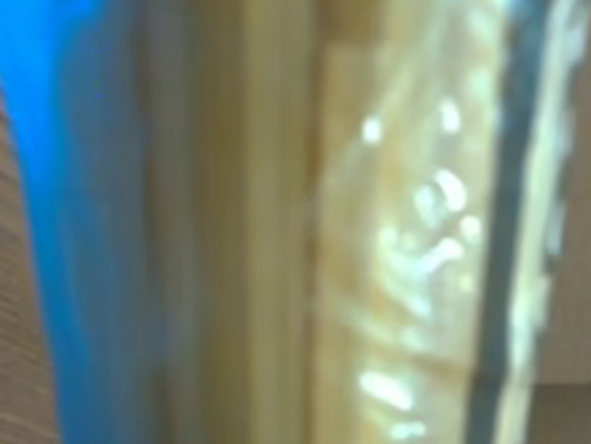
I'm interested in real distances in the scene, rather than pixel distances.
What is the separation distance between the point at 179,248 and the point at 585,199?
375 millimetres

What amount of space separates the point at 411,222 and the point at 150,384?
1.06 inches

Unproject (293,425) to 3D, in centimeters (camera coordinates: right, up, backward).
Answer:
(0.0, -1.7, -6.2)

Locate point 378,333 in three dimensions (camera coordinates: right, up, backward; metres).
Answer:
(0.007, -0.010, -0.062)

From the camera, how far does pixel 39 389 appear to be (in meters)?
0.231

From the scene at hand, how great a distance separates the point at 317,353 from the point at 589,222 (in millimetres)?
398

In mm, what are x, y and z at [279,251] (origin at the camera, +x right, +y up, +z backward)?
(-1, -2, -61)

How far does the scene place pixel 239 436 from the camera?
0.062 meters

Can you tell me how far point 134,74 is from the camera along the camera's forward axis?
62 mm

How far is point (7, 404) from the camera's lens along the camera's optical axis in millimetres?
216

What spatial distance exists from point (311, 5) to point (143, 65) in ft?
0.049

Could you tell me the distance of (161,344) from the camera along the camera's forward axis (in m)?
0.063

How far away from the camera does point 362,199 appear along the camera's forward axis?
2.39 inches

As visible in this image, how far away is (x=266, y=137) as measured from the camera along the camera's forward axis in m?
0.060

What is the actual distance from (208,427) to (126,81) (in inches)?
1.21

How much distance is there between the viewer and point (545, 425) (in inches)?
29.88

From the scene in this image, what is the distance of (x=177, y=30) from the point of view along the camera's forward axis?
0.198ft
